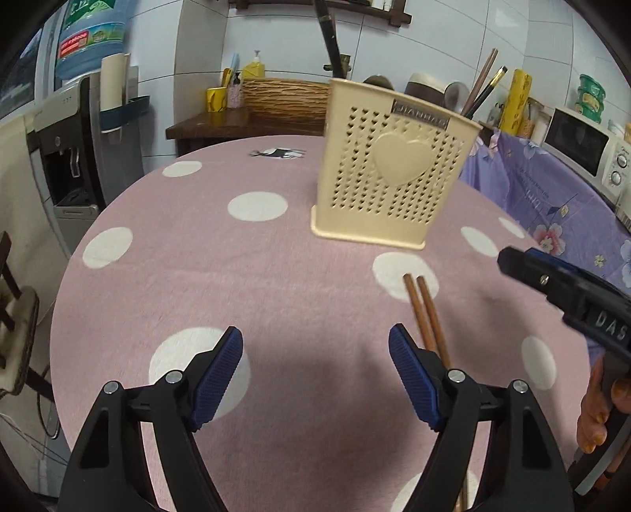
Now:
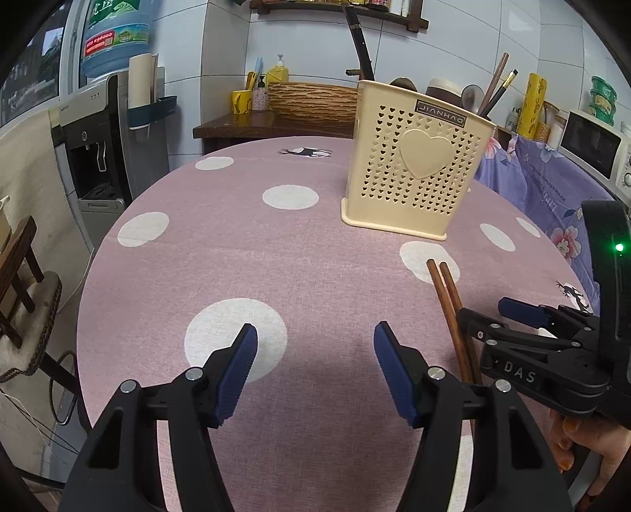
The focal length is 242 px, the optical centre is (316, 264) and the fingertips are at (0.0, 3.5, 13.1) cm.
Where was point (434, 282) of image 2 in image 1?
[411, 300]
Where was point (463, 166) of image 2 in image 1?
[445, 171]
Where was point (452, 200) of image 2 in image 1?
[431, 208]
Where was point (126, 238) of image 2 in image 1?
[91, 258]
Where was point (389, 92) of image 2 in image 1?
[361, 91]
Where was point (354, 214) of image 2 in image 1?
[324, 225]
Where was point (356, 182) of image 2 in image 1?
[326, 192]
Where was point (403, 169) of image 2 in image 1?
[377, 176]
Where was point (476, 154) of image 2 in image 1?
[459, 159]
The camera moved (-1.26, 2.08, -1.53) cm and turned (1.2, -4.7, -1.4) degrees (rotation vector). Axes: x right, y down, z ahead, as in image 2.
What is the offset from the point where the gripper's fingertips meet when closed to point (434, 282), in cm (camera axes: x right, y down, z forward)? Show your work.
In image 1: (411, 300)
Lens distortion: small
Corrected for the turn = (411, 300) rotated by (-1.2, 4.7, 1.4) degrees = (434, 309)
Shift in y = 309 - 282 = 27 px
Pixels from centre = 309 - 264 = 45 px
Depth = (focal length * move down - pixels from centre * move ahead) / shift = (242 * 2.08 - 45 * (-1.53)) / 27 = (503.36 - (-68.85)) / 27 = 572.21 / 27 = 21.2 cm
Right of the camera: about 11.4 cm
Down from the camera: about 1.8 cm
From the fingertips = (right, down, depth) - fingertips = (11.4, 1.8, 21.2) - (0.0, 3.5, 13.1) = (11.4, -1.7, 8.1) cm
Would closing now pinch that exact spot? no
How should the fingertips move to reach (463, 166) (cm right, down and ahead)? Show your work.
In image 1: (445, 171)
Lens distortion: too large to triangulate
Depth by eye: about 19.6 cm
Right of the camera: about 14.9 cm
Down from the camera: about -10.0 cm
From the fingertips = (right, down, depth) - fingertips = (14.9, -10.0, 19.6) - (0.0, 3.5, 13.1) = (14.9, -13.5, 6.5) cm
Would closing now pinch that exact spot? no
